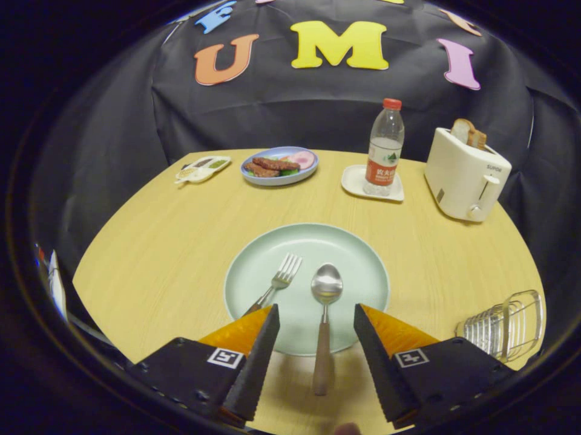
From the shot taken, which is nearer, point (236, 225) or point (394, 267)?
point (394, 267)

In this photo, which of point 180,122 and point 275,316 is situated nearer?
point 275,316

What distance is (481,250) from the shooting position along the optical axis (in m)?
0.23

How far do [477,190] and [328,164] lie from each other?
15.56 inches

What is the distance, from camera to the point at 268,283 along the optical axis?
0.800ft

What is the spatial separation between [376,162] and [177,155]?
971 mm

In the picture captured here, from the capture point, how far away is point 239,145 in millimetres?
756

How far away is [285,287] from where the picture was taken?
23.6cm

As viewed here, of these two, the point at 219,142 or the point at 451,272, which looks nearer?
the point at 451,272

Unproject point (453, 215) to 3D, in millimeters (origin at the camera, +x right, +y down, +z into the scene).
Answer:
(326, -7, 292)

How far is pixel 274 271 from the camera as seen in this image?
0.26 m

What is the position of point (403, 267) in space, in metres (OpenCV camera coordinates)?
(0.161, 0.085, 0.239)

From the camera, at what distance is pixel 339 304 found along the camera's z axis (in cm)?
20.8

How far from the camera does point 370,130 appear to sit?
582 millimetres

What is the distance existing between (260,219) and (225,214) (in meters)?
0.08

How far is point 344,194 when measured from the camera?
399 mm

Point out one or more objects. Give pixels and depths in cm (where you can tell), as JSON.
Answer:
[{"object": "white tray", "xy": [354, 181], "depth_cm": 42.9}, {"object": "round wooden table", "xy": [169, 241], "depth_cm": 32.9}, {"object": "fork", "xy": [281, 281], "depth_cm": 24.2}, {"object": "spoon", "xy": [324, 320], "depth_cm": 19.0}, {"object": "water bottle", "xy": [385, 148]}, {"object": "small sauce dish", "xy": [203, 169], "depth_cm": 53.5}]

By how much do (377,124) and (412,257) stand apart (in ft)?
0.86
